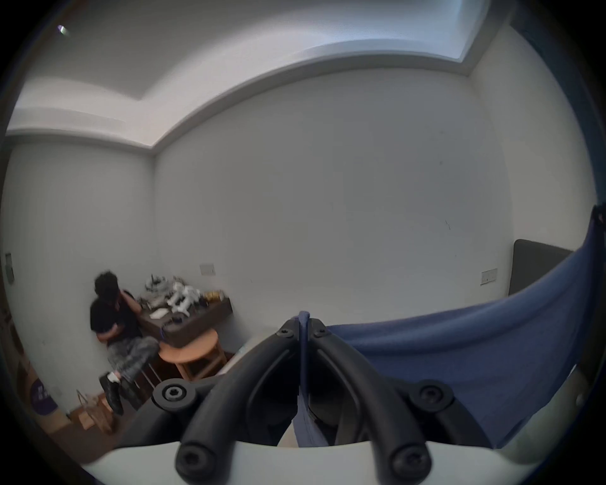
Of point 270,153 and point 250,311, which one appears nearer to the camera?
point 270,153

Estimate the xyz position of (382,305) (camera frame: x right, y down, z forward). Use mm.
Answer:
(506, 402, 1037)

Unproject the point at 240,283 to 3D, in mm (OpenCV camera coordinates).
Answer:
(-480, 309, 1298)

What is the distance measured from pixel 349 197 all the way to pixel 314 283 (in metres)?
0.586

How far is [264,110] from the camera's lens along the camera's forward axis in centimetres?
108.1

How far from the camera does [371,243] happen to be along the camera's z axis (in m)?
1.014

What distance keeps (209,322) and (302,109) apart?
1.643 metres

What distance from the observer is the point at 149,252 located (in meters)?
1.433

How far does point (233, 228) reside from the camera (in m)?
1.250

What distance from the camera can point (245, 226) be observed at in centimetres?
122.2

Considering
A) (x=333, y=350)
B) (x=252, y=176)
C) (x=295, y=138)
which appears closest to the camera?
(x=333, y=350)

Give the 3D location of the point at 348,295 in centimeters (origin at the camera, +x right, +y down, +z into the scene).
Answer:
(28.9, 33.0, 108.8)

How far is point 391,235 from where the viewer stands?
97.7 cm

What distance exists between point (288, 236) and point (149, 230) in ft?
5.204

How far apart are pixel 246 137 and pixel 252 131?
6.7 cm

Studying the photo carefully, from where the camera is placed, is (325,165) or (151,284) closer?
(325,165)

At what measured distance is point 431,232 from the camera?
0.902 m

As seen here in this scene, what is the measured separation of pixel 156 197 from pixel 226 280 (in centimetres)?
129.6

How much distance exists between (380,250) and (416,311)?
0.499 meters

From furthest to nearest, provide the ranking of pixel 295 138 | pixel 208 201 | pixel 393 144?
pixel 208 201
pixel 295 138
pixel 393 144

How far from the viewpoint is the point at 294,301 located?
3.919ft

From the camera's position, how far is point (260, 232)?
47.06 inches

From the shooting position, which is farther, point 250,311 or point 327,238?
point 250,311
